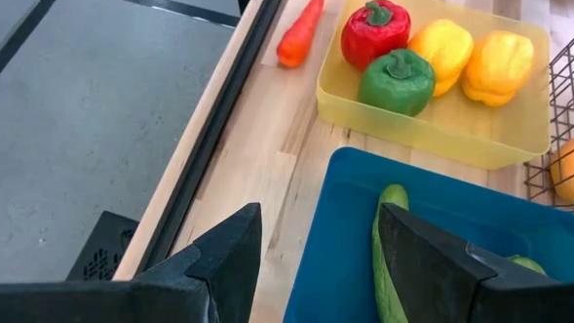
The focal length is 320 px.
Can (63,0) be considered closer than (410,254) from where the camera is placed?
No

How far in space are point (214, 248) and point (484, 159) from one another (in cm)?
38.4

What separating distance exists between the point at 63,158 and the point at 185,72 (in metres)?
0.624

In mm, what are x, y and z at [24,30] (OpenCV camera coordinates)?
(-1294, -645, 1566)

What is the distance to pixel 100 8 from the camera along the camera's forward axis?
1.640 m

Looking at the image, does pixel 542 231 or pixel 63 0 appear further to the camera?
pixel 63 0

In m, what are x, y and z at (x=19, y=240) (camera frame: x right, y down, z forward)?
(-0.983, 0.291, 1.161)

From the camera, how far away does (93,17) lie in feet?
5.296

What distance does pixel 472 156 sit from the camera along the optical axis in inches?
14.49

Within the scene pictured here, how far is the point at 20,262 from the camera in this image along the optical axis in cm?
113.1

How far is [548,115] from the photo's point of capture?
34.2 cm

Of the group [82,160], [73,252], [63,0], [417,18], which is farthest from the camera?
[63,0]

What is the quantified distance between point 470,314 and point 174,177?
34.8 cm

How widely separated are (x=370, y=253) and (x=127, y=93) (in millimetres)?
1415

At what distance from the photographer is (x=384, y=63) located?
352 mm

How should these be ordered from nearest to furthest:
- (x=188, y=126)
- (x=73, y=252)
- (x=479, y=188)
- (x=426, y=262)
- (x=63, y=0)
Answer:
(x=426, y=262) → (x=479, y=188) → (x=188, y=126) → (x=73, y=252) → (x=63, y=0)

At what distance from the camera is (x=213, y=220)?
35.0cm

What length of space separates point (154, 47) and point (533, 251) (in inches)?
64.60

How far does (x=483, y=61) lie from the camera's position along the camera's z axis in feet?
1.213

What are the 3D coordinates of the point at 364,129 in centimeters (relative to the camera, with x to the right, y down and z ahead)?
(9.6, -3.9, 38.6)

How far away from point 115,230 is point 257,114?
1.307ft

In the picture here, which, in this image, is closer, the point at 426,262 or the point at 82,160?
the point at 426,262

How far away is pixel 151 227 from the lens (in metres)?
0.341
